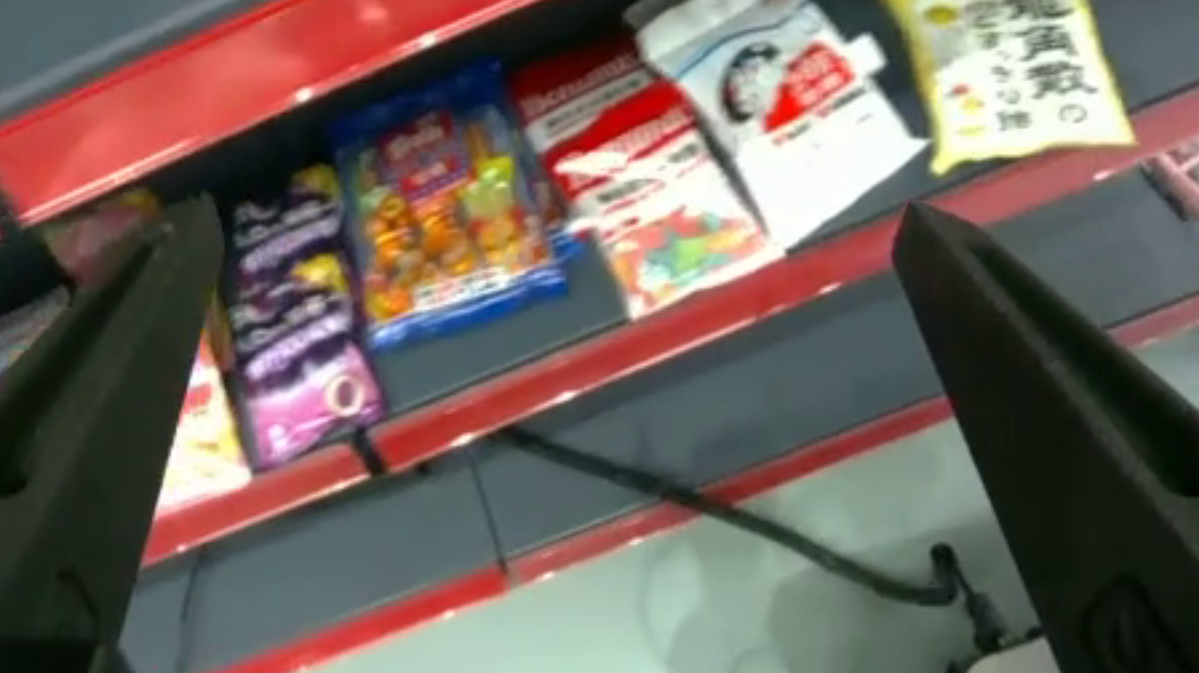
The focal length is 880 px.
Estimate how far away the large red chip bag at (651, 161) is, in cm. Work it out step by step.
Physical size ≈ 11.4 cm
Edge pixels: (572, 208), (698, 134)
Size in pixels = √((698 - 572)² + (208 - 134)²) = 146 px
Distance = focal length × physical size / size in pixels = 880 × 11.4 / 146 = 68.7 cm
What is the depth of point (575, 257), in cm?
71.1
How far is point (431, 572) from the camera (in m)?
1.031
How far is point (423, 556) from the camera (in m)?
1.038
